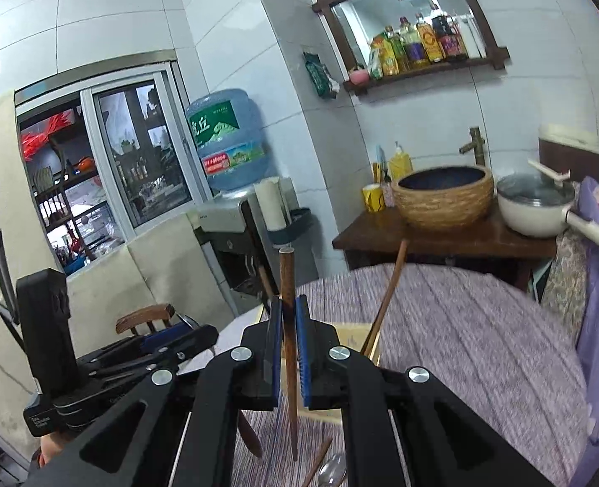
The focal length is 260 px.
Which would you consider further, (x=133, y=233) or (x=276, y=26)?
(x=133, y=233)

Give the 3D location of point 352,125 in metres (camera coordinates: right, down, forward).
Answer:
(0.245, -0.526, 1.060)

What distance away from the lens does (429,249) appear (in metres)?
0.698

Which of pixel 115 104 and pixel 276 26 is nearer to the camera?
pixel 276 26

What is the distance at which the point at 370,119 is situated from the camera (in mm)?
1059

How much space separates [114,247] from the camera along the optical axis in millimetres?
856

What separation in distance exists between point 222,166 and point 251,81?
1.268 feet

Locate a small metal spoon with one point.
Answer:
[331,476]

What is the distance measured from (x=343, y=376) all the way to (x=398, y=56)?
1102mm

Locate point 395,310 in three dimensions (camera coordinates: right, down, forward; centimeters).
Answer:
(20.1, 14.0, 49.9)

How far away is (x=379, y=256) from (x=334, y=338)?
837 millimetres

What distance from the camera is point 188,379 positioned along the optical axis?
0.226 ft

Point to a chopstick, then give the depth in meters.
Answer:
(287, 302), 0.121 meters

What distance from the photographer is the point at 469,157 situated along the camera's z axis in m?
0.857

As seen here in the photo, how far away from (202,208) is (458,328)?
3.169 ft

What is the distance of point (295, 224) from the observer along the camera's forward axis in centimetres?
89.9

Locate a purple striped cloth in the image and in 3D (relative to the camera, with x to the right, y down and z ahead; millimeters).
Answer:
[475,335], at (313, 164, 356)

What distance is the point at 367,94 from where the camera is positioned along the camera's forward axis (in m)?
1.003

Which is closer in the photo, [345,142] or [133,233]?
[133,233]

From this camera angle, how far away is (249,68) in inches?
33.20
